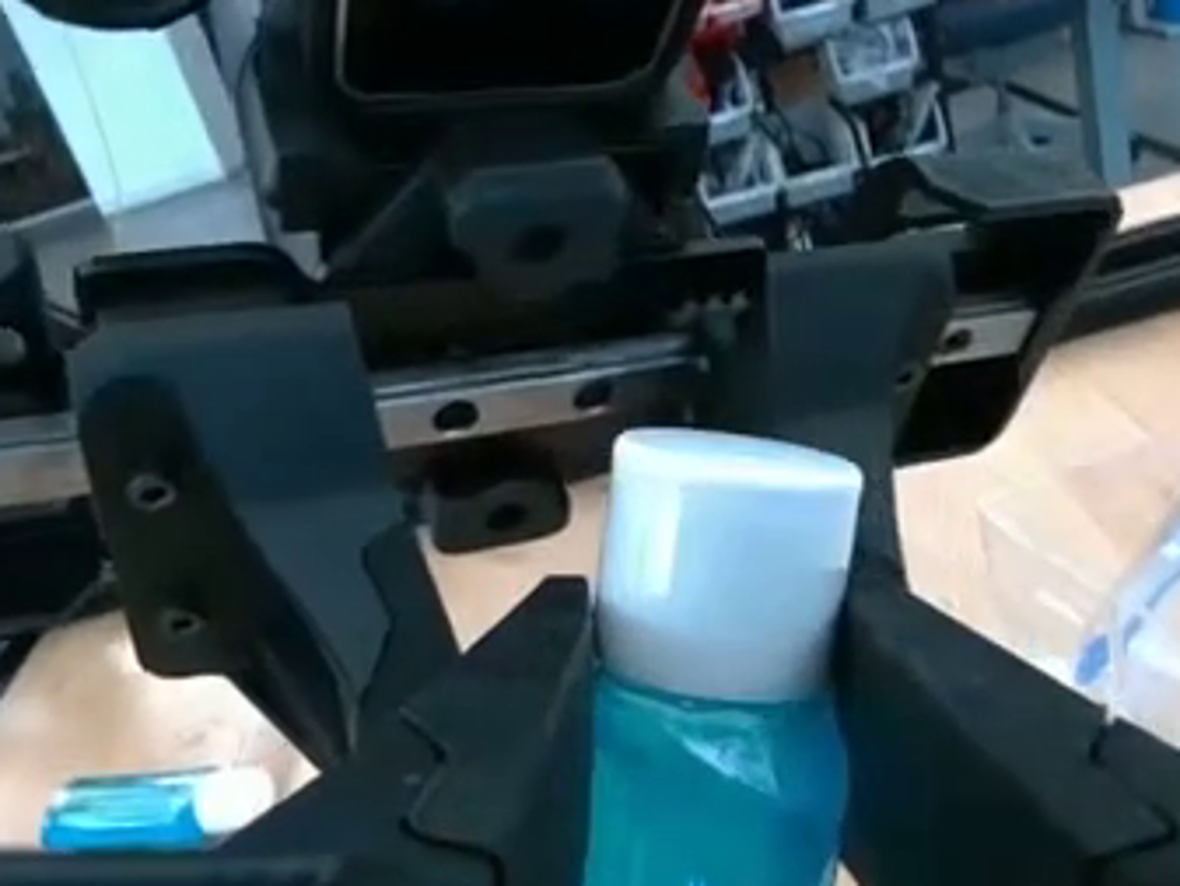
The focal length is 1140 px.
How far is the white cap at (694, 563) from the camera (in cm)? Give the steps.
Actual size ≈ 2.0 cm
Edge pixels: (603, 550), (842, 584)
Apparent size = √((842 - 603)² + (584 - 550)²) = 241 px
Depth = focal length · actual size / apparent size = 1140 · 2.0 / 241 = 9.5 cm
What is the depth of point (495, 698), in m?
0.077
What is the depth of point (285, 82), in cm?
14.1
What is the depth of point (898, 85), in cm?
221.6
